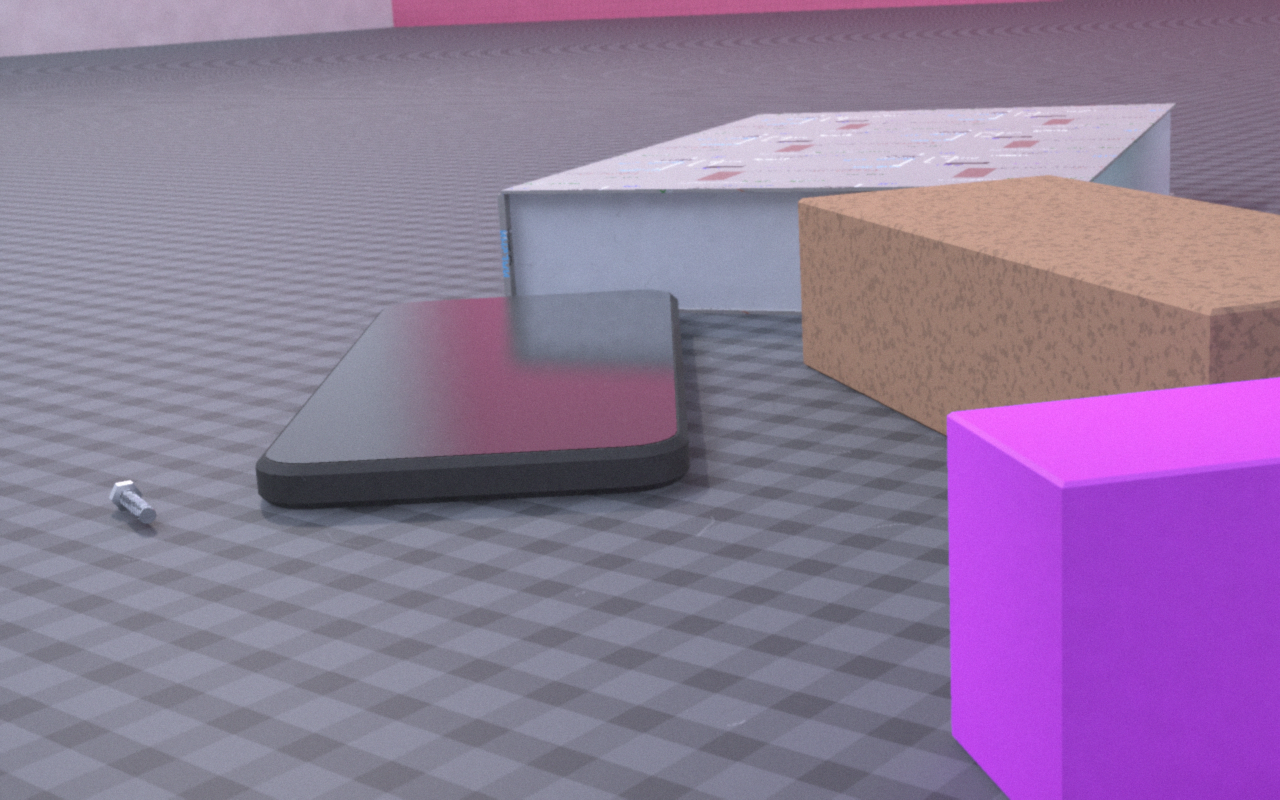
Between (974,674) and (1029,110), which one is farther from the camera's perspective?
(1029,110)

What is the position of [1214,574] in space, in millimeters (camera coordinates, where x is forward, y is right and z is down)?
(166, 55, 17)

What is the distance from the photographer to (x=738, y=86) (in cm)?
137.0

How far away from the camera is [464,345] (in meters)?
0.390

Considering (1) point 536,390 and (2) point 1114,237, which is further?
(1) point 536,390

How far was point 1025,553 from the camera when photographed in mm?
171

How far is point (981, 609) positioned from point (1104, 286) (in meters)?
0.094

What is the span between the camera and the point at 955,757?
0.193 m

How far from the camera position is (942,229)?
1.057 ft

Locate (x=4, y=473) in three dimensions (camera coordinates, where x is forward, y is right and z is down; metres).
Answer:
(0.336, -0.123, 0.014)

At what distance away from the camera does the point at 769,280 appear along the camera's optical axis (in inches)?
17.65

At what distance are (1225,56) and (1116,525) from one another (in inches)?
52.45

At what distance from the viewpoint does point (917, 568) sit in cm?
25.4

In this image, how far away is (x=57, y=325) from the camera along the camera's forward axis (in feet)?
1.615

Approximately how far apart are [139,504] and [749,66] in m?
1.413

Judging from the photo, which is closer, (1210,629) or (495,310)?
(1210,629)

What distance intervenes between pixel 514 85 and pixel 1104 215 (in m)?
1.278
